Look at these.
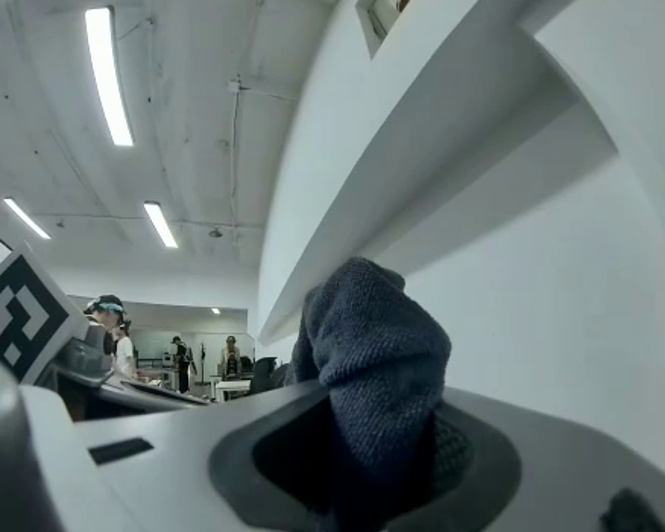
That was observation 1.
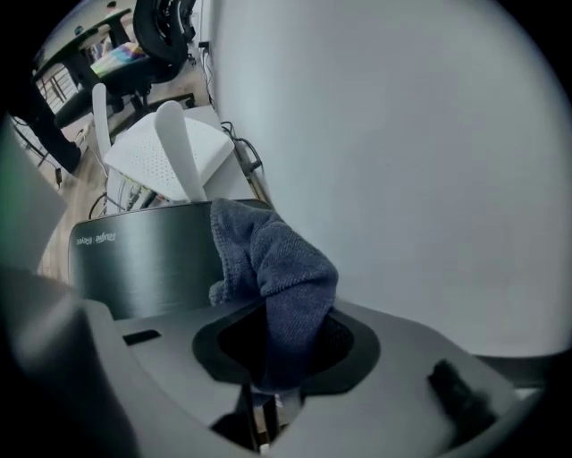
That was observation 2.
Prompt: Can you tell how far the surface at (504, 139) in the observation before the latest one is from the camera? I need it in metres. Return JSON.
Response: {"estimate_m": 0.273}

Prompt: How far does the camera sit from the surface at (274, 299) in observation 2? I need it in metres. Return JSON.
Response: {"estimate_m": 0.081}

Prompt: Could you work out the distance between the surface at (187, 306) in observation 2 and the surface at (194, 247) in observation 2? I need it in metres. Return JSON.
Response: {"estimate_m": 0.054}

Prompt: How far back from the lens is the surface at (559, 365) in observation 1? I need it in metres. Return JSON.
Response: {"estimate_m": 0.187}

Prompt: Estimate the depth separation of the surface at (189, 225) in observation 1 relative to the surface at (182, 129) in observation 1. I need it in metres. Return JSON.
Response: {"estimate_m": 1.364}

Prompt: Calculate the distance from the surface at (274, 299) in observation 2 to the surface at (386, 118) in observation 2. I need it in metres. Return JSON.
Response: {"estimate_m": 0.136}

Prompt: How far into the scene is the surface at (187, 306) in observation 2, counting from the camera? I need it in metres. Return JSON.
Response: {"estimate_m": 0.092}

